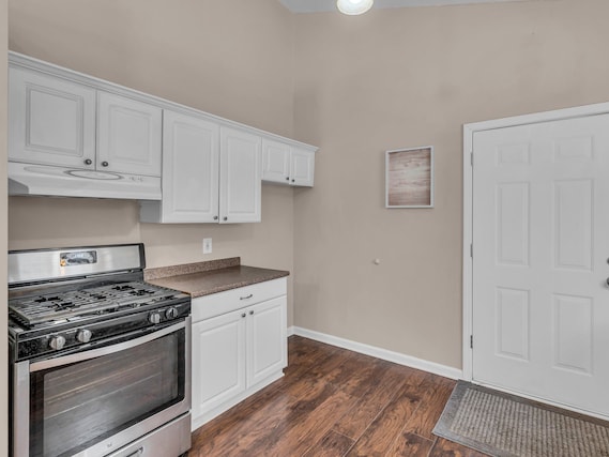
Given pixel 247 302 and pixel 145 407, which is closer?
pixel 145 407

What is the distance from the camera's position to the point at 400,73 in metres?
3.06

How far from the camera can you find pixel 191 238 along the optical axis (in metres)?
2.80

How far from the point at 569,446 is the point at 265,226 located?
2.86m

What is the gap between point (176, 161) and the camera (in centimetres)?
228

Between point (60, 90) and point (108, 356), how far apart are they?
1.36 metres

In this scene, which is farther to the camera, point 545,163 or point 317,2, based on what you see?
point 317,2

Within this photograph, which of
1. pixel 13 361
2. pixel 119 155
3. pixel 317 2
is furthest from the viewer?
pixel 317 2

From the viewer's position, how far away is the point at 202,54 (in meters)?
2.88

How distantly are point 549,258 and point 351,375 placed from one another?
1817 millimetres

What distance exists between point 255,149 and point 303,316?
1.96 m

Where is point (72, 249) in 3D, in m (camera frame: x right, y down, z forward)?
(-1.40, 0.13, 2.06)

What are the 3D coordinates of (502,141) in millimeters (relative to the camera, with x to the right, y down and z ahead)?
(1541, -673, 2556)

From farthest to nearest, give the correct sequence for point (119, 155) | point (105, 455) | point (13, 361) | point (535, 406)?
point (535, 406)
point (119, 155)
point (105, 455)
point (13, 361)

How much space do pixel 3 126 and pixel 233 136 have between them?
159 cm

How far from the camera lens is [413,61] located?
298 centimetres

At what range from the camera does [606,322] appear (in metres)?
2.22

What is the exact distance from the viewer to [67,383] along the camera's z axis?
1522 mm

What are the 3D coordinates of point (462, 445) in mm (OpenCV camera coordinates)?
(963, 1319, 2003)

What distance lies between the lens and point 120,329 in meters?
1.67

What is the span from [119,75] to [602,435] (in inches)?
155

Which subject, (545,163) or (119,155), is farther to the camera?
(545,163)

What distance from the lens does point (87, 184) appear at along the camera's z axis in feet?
6.03
